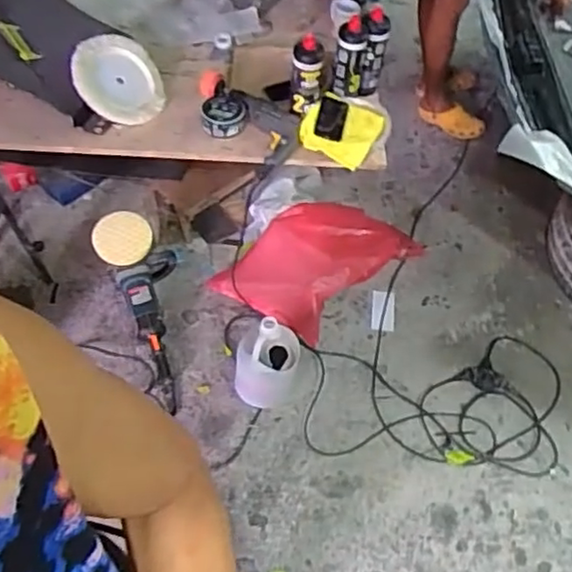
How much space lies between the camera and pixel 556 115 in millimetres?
1631

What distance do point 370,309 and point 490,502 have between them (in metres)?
0.603

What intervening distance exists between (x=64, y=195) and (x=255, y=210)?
2.056 feet

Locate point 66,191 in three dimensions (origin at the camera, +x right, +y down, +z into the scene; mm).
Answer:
(-707, -306, 2097)

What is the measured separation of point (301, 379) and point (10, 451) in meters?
1.491

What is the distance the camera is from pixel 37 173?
6.778ft

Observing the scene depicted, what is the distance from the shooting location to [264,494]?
5.033 ft

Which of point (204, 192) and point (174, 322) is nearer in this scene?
point (174, 322)

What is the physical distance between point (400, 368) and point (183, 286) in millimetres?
682

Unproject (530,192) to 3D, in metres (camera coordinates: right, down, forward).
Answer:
(0.819, -0.312, 2.119)

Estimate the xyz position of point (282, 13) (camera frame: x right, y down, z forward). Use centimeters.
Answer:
(-1.0, -88.8, 207.9)

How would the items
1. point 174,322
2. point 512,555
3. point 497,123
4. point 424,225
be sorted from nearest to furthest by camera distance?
1. point 512,555
2. point 174,322
3. point 424,225
4. point 497,123

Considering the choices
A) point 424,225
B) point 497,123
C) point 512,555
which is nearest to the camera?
point 512,555

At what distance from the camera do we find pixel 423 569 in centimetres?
143.5

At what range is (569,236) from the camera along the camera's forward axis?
5.938 ft

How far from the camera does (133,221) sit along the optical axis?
5.682ft

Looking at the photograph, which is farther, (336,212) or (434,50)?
(434,50)

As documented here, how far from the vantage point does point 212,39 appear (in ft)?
6.408

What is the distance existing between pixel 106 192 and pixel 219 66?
1.814 ft

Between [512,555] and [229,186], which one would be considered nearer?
[512,555]

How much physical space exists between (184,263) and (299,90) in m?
0.624

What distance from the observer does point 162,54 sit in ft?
6.334

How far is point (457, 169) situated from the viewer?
2203 mm
